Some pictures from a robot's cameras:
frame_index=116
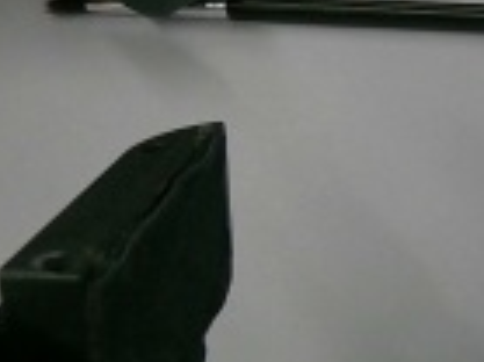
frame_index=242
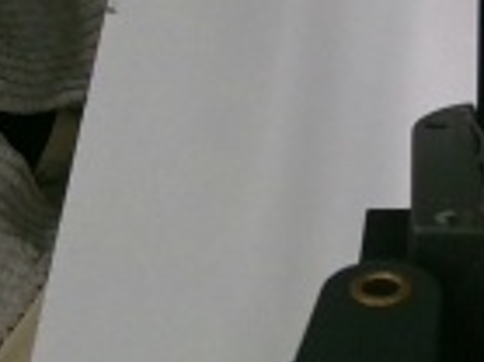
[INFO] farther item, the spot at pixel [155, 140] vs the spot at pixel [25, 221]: the spot at pixel [25, 221]
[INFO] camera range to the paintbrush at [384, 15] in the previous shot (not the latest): 19.9 cm
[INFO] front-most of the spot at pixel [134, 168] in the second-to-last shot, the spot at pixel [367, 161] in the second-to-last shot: the spot at pixel [134, 168] in the second-to-last shot
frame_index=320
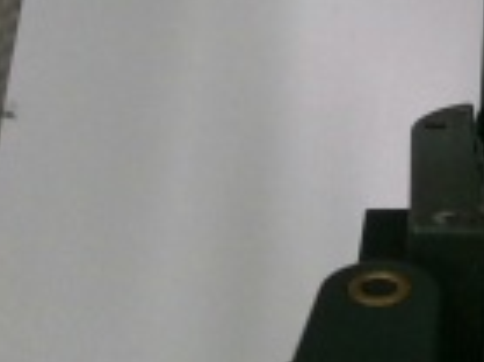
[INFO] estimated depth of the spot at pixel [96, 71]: 18.6 cm
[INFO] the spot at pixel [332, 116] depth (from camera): 17.5 cm
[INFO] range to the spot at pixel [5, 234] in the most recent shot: 17.7 cm
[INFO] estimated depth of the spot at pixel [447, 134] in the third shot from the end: 17.8 cm
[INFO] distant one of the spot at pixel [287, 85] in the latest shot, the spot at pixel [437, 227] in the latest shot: the spot at pixel [287, 85] in the latest shot
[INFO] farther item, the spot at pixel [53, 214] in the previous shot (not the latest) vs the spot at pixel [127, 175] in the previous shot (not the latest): the spot at pixel [53, 214] in the previous shot (not the latest)
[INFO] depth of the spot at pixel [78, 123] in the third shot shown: 18.2 cm
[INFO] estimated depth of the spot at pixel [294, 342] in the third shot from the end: 16.1 cm
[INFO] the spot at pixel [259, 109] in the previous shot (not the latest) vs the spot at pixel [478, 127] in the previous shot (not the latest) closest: the spot at pixel [478, 127] in the previous shot (not the latest)
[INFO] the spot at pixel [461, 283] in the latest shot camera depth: 7.4 cm
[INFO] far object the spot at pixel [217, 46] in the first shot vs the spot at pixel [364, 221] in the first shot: the spot at pixel [217, 46] in the first shot
